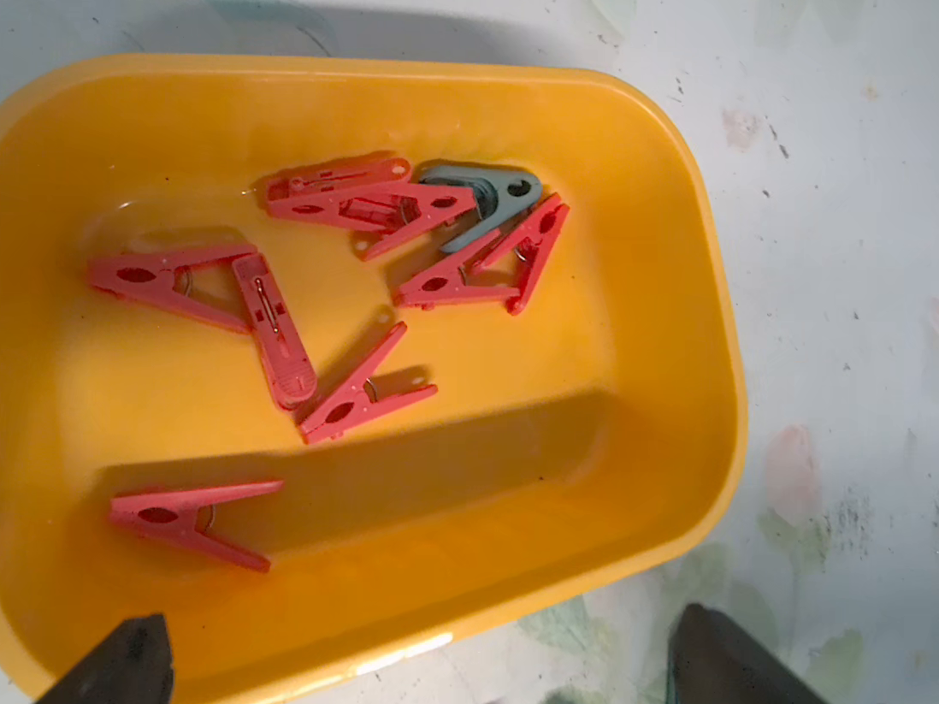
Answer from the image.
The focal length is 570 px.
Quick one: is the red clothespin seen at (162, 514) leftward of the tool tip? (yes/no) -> yes
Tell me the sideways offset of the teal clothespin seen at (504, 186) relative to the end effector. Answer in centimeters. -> right: 3.6
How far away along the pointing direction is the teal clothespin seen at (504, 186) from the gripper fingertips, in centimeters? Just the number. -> 18.0
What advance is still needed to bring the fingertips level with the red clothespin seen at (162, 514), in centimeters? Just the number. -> 8.1
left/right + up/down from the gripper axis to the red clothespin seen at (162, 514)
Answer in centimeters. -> left: 8.8 / down: 6.4
